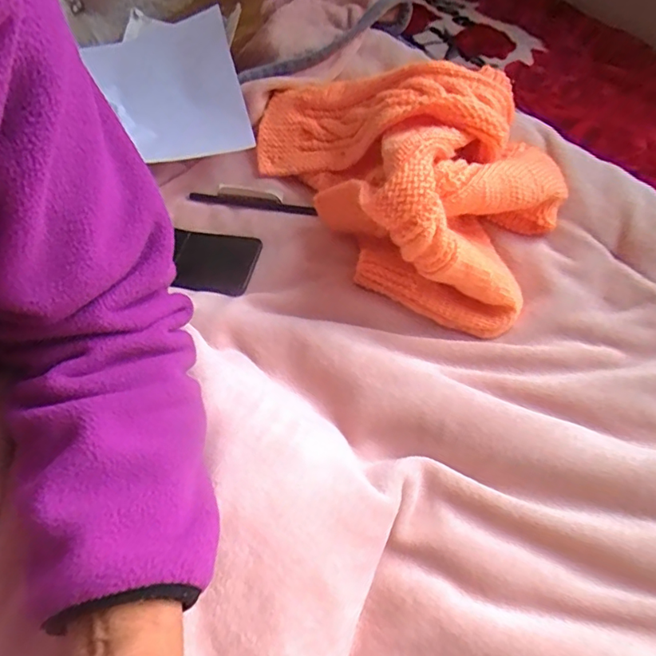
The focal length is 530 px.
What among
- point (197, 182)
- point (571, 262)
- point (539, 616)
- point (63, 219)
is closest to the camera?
point (63, 219)

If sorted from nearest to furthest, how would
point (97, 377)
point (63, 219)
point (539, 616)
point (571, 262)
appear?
1. point (63, 219)
2. point (97, 377)
3. point (539, 616)
4. point (571, 262)

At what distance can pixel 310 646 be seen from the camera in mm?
305

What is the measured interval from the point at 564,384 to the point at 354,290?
7.88 inches

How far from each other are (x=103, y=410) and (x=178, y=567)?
3.54 inches

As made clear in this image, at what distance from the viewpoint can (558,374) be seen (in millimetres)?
455

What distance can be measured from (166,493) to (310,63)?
0.484 meters

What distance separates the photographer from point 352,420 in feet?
1.352

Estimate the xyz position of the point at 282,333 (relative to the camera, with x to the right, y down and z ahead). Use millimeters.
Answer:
(-38, 4, 436)

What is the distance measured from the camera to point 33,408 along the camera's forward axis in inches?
11.26

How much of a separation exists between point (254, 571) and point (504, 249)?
0.384 metres

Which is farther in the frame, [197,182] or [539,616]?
[197,182]

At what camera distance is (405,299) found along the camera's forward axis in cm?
48.4

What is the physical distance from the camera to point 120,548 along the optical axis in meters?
0.237

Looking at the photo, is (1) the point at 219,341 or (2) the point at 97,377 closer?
(2) the point at 97,377

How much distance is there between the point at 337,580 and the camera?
319mm

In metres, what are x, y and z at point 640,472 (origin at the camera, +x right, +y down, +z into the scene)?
(0.231, 0.107, 0.390)

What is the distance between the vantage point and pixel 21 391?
0.296m

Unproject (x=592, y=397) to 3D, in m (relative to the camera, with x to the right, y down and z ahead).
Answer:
(0.218, 0.057, 0.435)

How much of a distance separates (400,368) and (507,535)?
0.143 meters

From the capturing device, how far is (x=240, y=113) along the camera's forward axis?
0.557 metres

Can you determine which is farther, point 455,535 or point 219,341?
point 219,341

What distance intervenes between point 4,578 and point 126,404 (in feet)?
0.457
